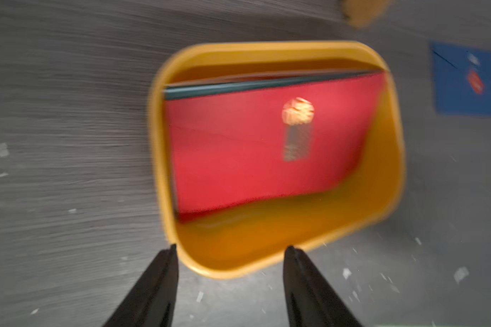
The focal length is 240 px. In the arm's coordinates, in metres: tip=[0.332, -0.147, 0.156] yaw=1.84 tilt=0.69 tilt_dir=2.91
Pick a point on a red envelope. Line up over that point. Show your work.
Red envelope: pixel (248, 152)
Spot straight below the gripper: (170, 205)
Error right in the picture ~ 0.056 m
Error up in the picture ~ 0.045 m
Picture right, in the arm's axes = (cos(yaw), sin(yaw)) = (cos(1.84), sin(1.84)) = (-0.266, 0.964)
Picture up, in the arm's axes = (-sin(yaw), cos(yaw)) = (-0.964, -0.266)
Move = error right * picture right + error up * picture up = 0.056 * (-0.266, 0.964) + 0.045 * (-0.964, -0.266) = (-0.058, 0.042) m
Goal = tip + move = (0.332, -0.147) + (-0.058, 0.042) = (0.274, -0.105) m
Length of the move = sqrt((-0.058)**2 + 0.042**2) = 0.072 m
Lined up to begin with (within 0.02 m)? 0.072 >= 0.02, so no
